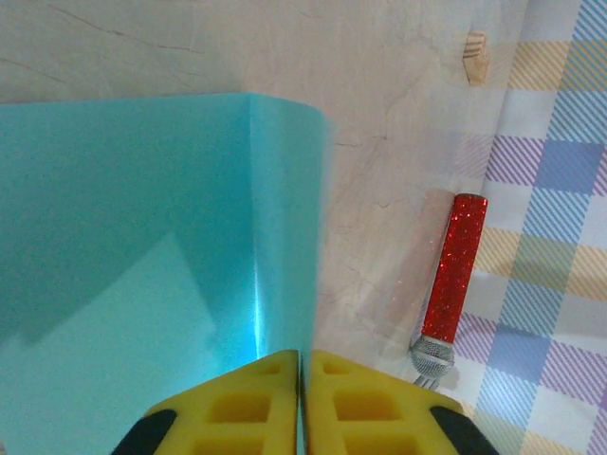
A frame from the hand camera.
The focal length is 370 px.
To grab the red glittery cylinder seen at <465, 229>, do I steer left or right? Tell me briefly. right
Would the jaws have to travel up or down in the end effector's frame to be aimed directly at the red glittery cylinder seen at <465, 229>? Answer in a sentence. Move down.
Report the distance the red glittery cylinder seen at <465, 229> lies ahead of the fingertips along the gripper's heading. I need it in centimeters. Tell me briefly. About 34.4cm, forward only.
